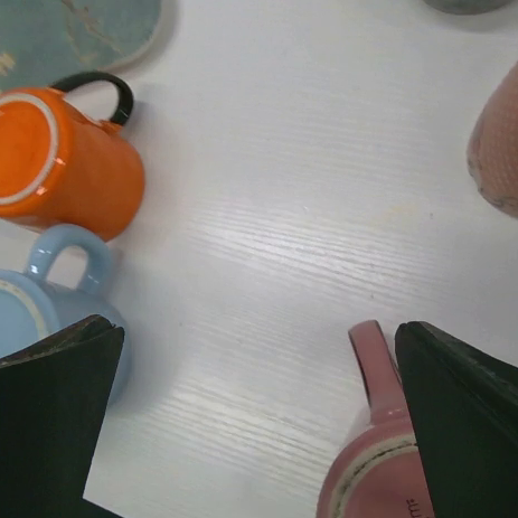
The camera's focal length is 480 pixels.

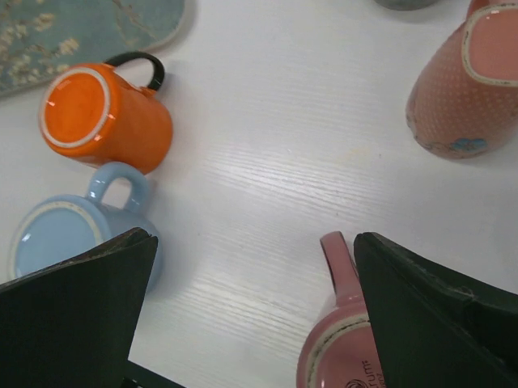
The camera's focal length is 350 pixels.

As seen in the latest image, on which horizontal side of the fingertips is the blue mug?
Left.
